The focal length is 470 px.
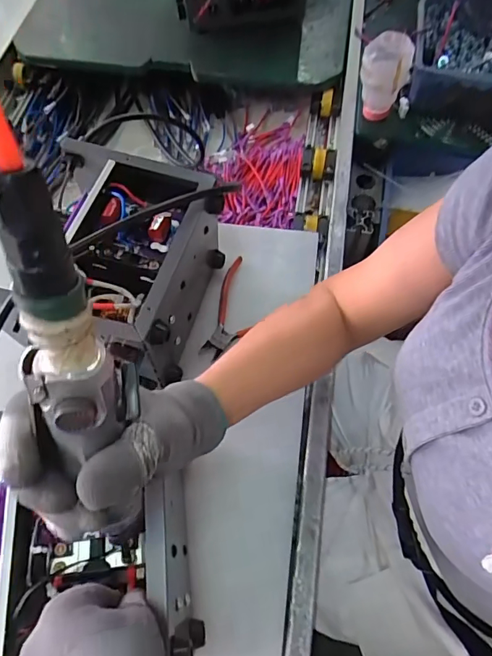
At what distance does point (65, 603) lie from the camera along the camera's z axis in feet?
0.933

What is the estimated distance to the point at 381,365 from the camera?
65.1 centimetres

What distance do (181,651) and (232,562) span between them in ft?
0.513

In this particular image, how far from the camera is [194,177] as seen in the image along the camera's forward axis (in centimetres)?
49.9

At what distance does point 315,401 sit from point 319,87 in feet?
1.795

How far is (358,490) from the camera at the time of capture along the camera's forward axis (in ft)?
1.987

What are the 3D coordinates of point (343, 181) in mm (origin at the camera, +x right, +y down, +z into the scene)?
(145, -216, 687)

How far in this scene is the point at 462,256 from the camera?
322 mm

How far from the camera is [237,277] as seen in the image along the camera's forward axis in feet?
2.047

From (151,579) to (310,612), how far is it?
182 millimetres

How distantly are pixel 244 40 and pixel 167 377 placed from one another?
677mm

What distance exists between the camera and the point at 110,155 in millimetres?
508

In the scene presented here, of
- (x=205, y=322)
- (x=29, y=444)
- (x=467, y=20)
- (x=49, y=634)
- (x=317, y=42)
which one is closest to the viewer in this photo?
(x=29, y=444)

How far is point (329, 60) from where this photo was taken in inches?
32.94

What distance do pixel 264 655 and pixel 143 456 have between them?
0.332 m

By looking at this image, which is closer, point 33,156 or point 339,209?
point 339,209

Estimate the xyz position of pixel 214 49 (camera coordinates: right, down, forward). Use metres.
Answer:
(-0.056, -0.501, 0.838)

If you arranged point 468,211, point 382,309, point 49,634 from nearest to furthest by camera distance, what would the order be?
point 49,634
point 468,211
point 382,309

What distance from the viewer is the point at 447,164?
2.509ft

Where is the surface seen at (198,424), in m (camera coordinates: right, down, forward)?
(-0.031, 0.063, 0.307)

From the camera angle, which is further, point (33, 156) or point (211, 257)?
point (33, 156)

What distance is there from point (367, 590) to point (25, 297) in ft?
1.716
